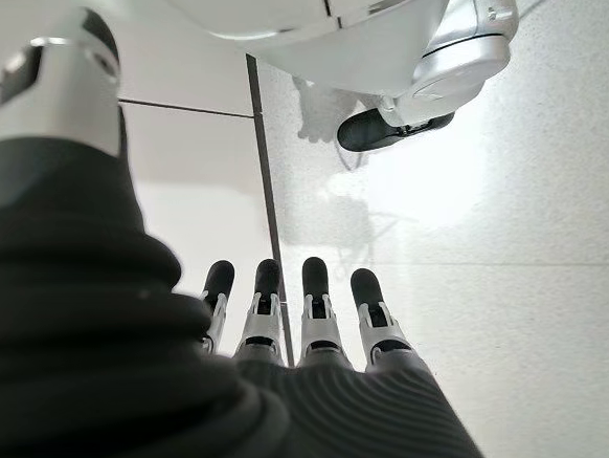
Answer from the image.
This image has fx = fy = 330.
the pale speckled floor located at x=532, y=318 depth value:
64.8cm.
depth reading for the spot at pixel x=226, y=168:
45.3cm.
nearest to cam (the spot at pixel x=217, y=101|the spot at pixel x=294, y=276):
The spot at pixel x=217, y=101.
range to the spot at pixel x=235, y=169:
48.1cm.
